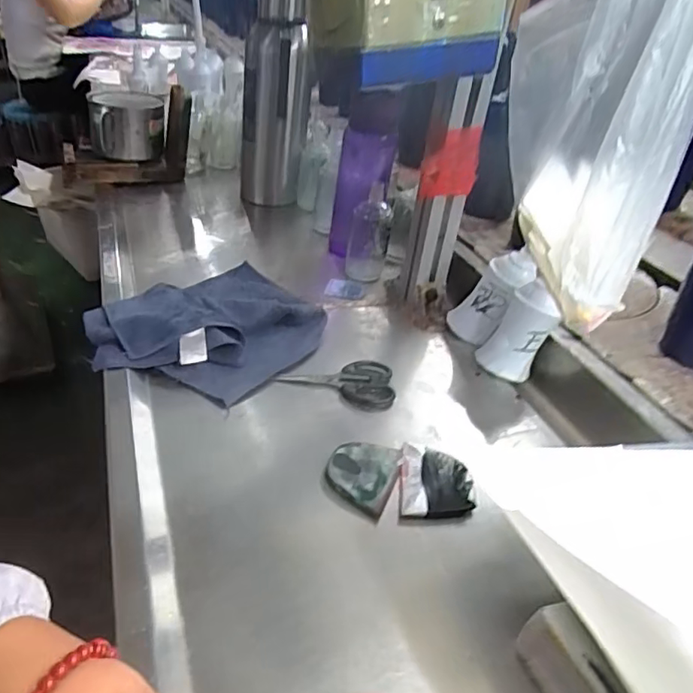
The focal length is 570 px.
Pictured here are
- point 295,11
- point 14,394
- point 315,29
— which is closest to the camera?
point 315,29

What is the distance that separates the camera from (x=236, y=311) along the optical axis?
2.142 feet

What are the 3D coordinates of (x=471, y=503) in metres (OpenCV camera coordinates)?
(0.099, 0.133, 0.482)

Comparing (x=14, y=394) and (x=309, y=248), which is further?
(x=14, y=394)

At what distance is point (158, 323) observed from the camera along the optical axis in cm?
59.2

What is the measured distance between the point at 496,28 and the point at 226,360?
15.37 inches

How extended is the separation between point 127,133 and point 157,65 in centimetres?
65.3

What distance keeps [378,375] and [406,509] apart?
0.620ft

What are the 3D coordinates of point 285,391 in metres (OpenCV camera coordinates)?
(-0.067, 0.050, 0.591)

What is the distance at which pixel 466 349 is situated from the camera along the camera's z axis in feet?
2.29

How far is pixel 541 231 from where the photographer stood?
0.45 metres

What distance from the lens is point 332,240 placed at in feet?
2.94

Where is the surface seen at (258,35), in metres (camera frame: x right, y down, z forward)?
(-0.142, -0.464, 0.901)

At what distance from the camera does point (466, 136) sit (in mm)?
655

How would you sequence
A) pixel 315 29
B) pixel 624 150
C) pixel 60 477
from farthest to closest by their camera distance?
1. pixel 60 477
2. pixel 315 29
3. pixel 624 150

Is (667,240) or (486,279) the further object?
(667,240)

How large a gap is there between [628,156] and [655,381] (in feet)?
1.07

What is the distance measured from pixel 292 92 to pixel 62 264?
156.9cm

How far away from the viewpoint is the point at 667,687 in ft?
0.86

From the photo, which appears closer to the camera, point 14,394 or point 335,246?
point 335,246

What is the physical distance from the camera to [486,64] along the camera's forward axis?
595 millimetres

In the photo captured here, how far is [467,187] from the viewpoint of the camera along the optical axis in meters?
0.69

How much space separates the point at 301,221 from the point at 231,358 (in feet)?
1.41
